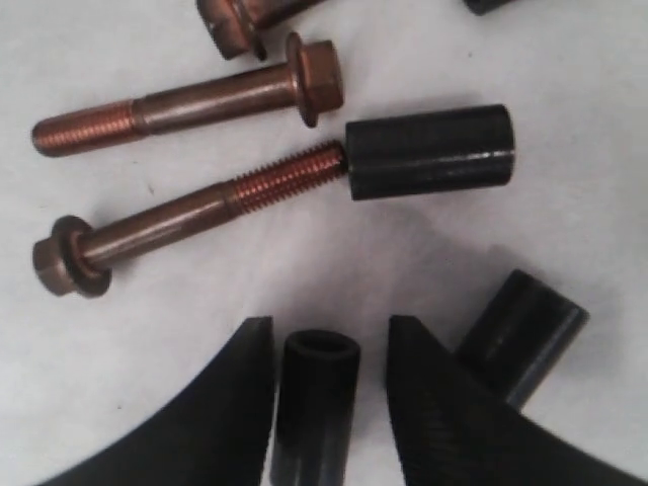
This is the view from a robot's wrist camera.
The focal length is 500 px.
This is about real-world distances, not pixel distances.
Can you estimate how far the point at (144, 423) is from the point at (377, 389)?

about 6.4 cm

So how far away from us is the point at (272, 238) in this picture?

about 12.2 cm

Say the depth of the point at (595, 369).

about 11.9 cm

The point at (144, 423) or the point at (258, 430), farther from camera?

the point at (258, 430)

How far is the point at (159, 441) from the point at (258, 430)?

about 3.4 cm

Check whether the distance from the camera to the point at (377, 389) is below 20 cm.

yes

Which has the larger depth value, the point at (475, 60) or the point at (159, 441)?

the point at (475, 60)

Between the point at (272, 238) and the point at (475, 60), what's the distance?

about 6.3 cm

